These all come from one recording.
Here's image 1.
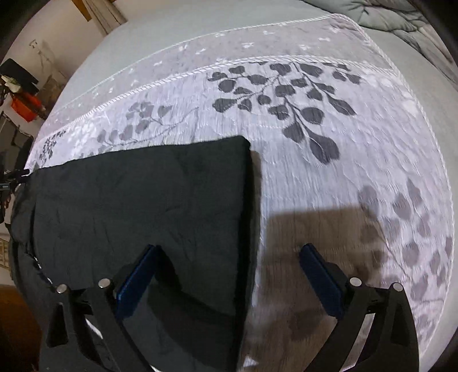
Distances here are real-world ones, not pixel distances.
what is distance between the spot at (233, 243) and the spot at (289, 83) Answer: Approx. 17.9cm
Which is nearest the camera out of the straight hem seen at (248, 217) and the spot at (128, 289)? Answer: The spot at (128, 289)
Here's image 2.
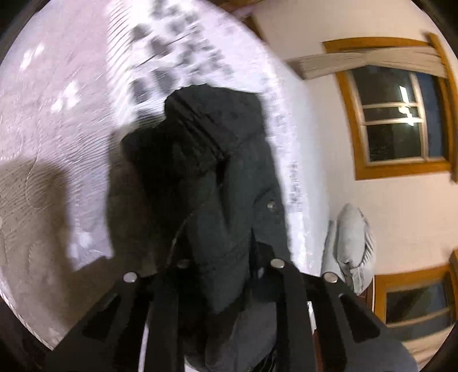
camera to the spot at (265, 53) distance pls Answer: Approx. 46.0cm
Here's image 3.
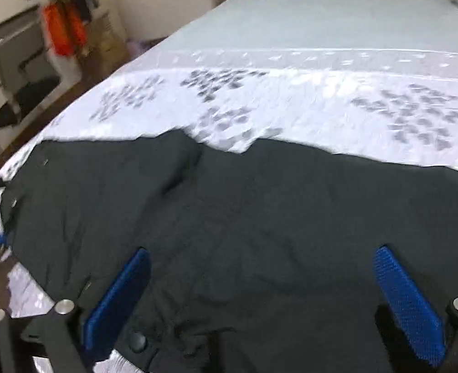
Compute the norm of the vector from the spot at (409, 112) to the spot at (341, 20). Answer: Approx. 60.7cm
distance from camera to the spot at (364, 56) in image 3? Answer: Approx. 52.3cm
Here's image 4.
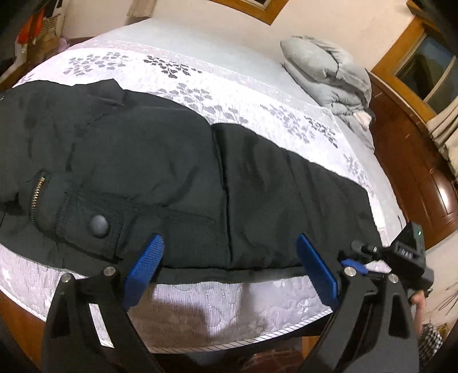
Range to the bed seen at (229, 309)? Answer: Approx. 15.3cm
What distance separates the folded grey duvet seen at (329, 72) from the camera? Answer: Approx. 78.2cm
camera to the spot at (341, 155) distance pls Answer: Approx. 56.2cm
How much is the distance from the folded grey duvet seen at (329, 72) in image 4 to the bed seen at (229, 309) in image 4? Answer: Approx. 122.0cm
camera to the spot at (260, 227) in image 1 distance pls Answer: Approx. 12.5cm
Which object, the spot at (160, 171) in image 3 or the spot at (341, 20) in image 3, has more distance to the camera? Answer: The spot at (341, 20) in image 3
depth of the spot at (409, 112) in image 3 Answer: Approx. 33.9cm
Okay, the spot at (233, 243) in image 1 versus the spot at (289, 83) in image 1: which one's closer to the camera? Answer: The spot at (233, 243) in image 1
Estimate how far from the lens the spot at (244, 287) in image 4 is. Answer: Approx. 17.4cm
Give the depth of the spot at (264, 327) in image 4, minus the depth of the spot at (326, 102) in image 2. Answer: -146.4cm
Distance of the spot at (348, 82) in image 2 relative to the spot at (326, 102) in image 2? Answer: Approx. 40.9cm
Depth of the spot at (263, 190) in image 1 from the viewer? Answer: Approx. 13.3cm
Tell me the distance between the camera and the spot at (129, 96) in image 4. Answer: Approx. 19.9cm
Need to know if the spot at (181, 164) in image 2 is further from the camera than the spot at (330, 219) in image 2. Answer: Nope
